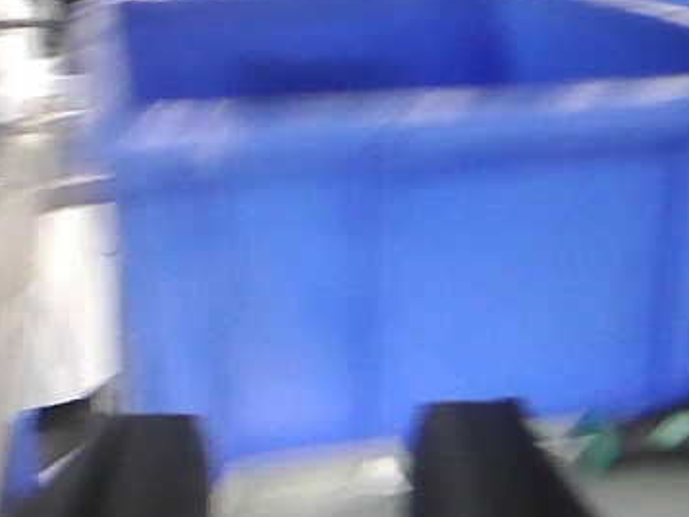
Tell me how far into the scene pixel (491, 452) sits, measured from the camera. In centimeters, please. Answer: 10
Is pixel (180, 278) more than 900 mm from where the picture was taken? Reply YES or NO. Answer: NO
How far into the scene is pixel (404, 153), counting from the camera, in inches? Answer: 14
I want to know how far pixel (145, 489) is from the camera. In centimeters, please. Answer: 10
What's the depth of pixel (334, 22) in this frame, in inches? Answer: 31
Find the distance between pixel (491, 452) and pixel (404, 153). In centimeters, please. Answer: 27
